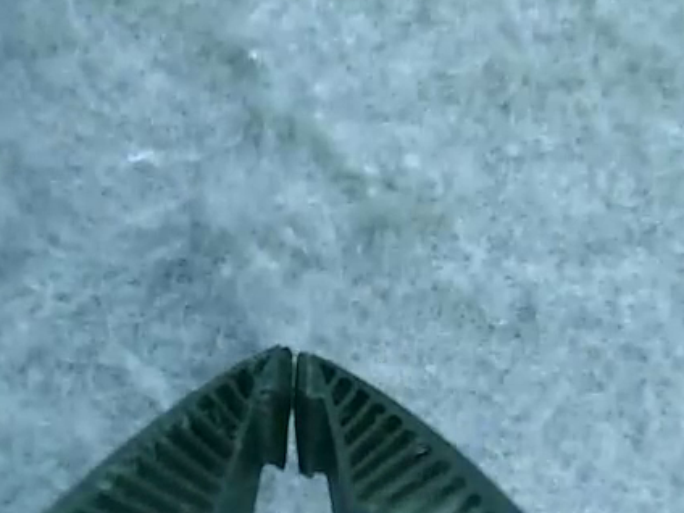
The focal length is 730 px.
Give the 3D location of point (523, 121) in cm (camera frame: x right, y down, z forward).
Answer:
(3.6, -2.7, 14.3)

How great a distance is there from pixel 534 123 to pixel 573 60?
0.051ft

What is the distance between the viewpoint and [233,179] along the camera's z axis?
13.9cm

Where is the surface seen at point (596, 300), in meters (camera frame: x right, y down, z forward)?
(0.049, 0.008, 0.140)

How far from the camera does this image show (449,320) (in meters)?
0.14

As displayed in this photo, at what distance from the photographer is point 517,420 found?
0.447 ft

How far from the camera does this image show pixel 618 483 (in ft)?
0.45

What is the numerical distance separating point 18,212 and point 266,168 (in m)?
0.05

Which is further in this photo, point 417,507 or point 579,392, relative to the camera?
point 579,392

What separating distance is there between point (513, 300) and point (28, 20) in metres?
0.11

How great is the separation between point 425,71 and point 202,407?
77 mm

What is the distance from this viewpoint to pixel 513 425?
0.446 feet

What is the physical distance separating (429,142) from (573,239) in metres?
0.03

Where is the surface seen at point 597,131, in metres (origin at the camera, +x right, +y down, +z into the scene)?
(0.051, -0.025, 0.144)

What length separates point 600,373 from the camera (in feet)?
0.45

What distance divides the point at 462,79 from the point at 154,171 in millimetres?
63

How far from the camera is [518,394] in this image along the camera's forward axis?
0.449 ft

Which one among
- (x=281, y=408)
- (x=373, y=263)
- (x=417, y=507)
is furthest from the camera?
(x=373, y=263)

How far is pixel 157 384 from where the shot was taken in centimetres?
13.4

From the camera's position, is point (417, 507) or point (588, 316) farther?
point (588, 316)

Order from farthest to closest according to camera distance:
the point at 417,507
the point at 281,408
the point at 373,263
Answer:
the point at 373,263
the point at 281,408
the point at 417,507

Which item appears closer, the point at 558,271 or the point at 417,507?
the point at 417,507

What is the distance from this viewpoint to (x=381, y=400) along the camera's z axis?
0.11 m
